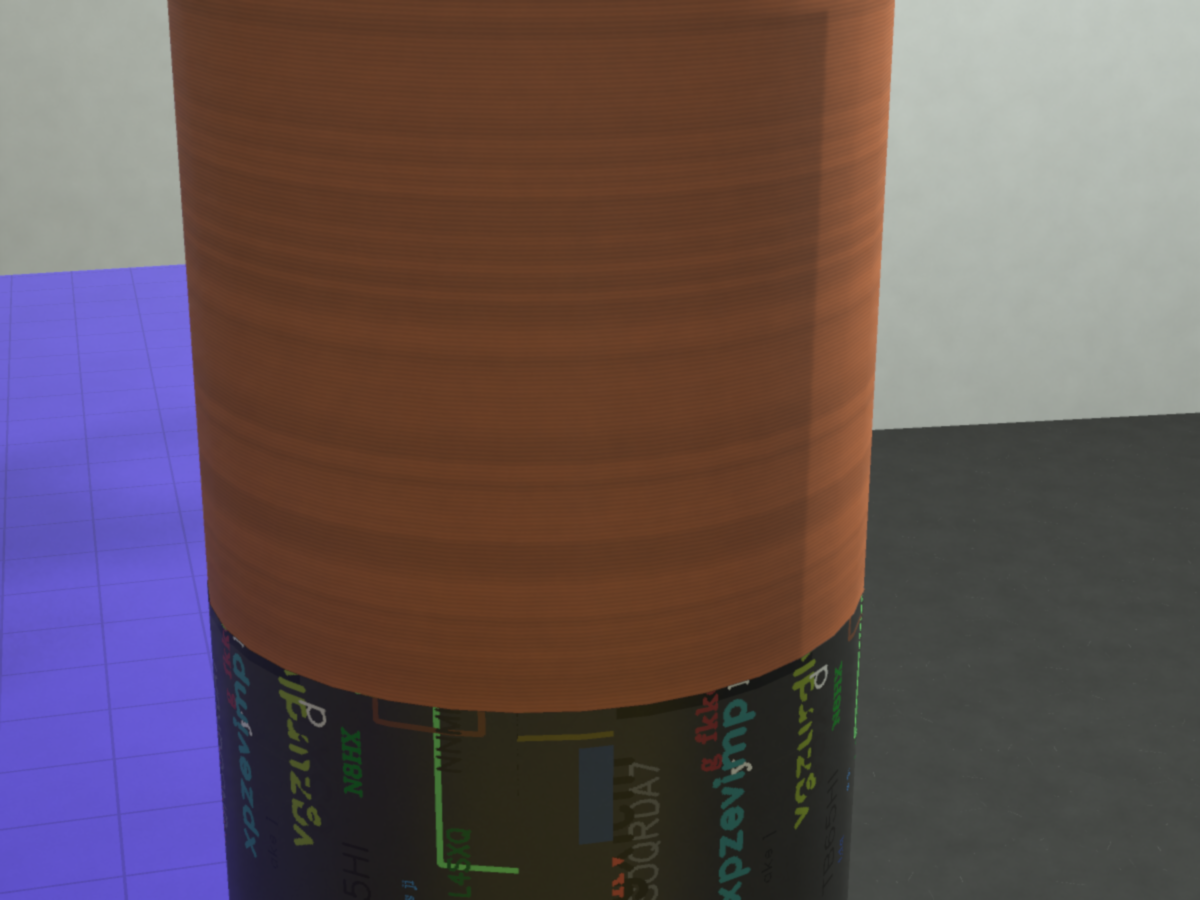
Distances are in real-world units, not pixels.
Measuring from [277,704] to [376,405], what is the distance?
4.5 centimetres

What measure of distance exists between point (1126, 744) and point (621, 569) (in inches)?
83.17

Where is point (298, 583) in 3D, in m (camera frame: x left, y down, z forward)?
(0.035, 0.016, 0.227)

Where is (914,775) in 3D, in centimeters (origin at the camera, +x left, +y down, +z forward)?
(-34.8, 36.0, 214.8)

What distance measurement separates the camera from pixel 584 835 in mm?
228

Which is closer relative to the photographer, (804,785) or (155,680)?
(804,785)

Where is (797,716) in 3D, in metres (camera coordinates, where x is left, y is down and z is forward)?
(-0.024, 0.033, 0.238)

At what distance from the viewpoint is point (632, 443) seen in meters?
0.213

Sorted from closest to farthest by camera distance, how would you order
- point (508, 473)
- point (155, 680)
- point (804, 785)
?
point (508, 473) < point (804, 785) < point (155, 680)

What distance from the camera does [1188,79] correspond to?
3146 millimetres

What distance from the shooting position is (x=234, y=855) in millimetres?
257

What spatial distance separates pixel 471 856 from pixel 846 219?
8.6cm

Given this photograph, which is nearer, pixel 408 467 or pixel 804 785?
pixel 408 467

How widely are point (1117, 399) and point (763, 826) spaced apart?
3.199 metres

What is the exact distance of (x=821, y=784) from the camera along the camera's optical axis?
24.7cm

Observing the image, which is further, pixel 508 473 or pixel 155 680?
pixel 155 680

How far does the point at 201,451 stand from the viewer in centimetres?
24.2

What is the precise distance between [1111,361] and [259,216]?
3.210 meters

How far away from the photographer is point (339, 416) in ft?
0.707

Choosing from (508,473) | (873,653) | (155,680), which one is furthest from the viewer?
(873,653)

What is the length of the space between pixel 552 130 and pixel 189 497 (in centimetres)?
54.2

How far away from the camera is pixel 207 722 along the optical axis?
0.551 meters

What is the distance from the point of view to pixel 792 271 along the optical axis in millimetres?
217
